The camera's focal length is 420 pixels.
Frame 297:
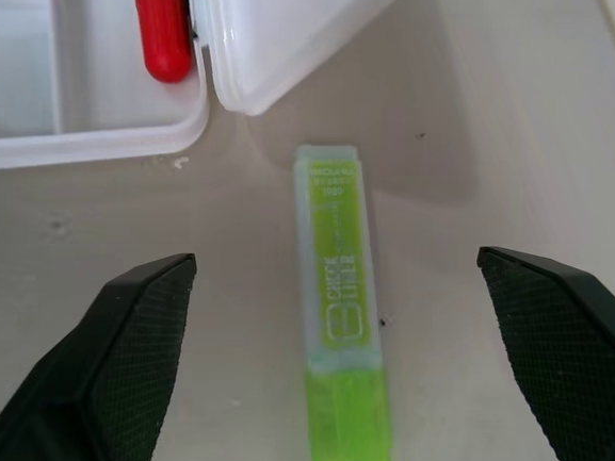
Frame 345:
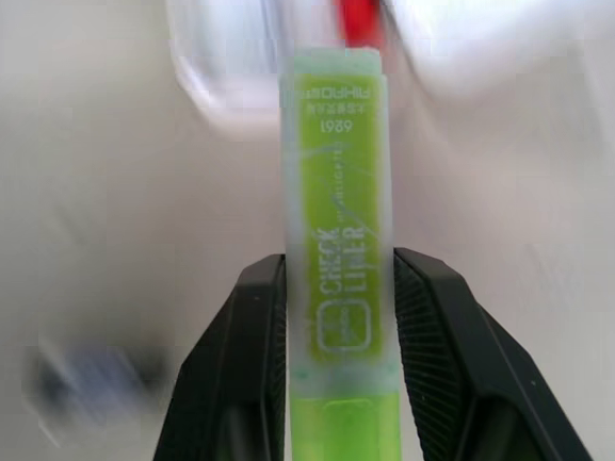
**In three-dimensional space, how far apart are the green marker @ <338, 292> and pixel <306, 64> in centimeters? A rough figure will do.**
The vector from the green marker @ <338, 292> to pixel <306, 64> has a length of 5 cm.

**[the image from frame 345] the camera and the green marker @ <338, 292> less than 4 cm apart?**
nope

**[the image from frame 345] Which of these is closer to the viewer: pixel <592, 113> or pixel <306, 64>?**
Between pixel <306, 64> and pixel <592, 113>, the nearer to the camera turns out to be pixel <306, 64>.

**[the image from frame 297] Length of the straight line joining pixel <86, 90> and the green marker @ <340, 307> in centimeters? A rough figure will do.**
In the real scene, pixel <86, 90> and the green marker @ <340, 307> are separated by 12 cm, point to point.

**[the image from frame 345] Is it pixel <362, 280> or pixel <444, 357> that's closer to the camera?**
Between pixel <362, 280> and pixel <444, 357>, the one that comes first in depth is pixel <444, 357>.

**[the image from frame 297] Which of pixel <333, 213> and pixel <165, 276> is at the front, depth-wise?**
Of pixel <333, 213> and pixel <165, 276>, the shallower in depth is pixel <165, 276>.

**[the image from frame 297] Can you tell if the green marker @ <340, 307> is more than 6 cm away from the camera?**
yep

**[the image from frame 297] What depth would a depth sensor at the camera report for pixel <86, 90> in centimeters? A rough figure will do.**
The camera is separated from pixel <86, 90> by 15 cm.

